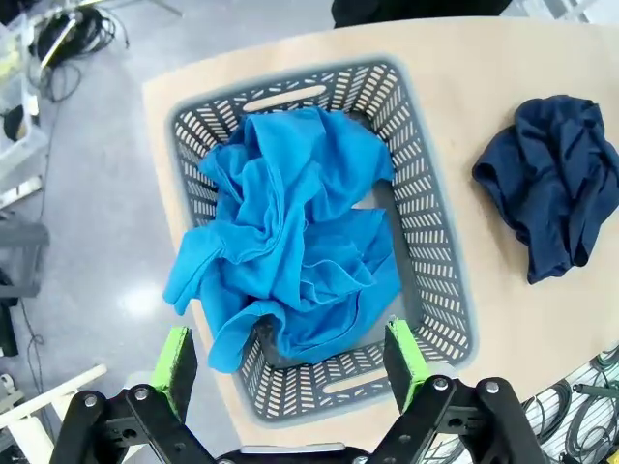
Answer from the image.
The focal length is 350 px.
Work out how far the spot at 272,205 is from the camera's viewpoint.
approx. 28.4 cm

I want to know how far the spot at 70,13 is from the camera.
approx. 104.3 cm

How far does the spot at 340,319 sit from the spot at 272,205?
approx. 15.7 cm

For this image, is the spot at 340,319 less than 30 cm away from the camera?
no

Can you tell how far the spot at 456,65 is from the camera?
approx. 42.0 cm

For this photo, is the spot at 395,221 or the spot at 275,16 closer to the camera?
the spot at 395,221

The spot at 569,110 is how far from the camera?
approx. 38.5 cm

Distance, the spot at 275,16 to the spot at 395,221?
approx. 125.3 cm

